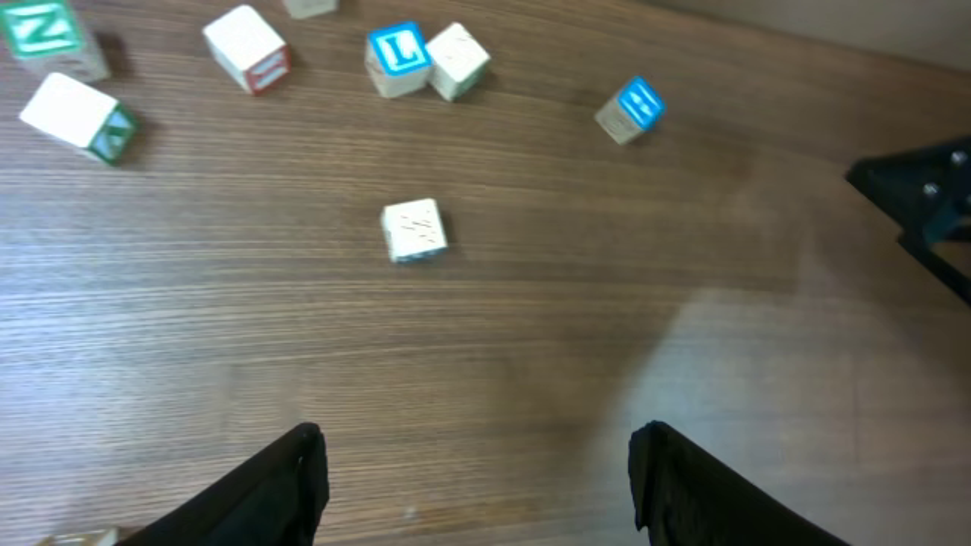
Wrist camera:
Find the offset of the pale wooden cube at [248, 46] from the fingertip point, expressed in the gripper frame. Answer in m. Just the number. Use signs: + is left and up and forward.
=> (0.13, 0.07, 0.23)
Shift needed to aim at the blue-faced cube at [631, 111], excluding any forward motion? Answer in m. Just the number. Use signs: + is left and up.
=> (-0.10, 0.02)
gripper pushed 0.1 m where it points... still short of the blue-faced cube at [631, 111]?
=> Yes
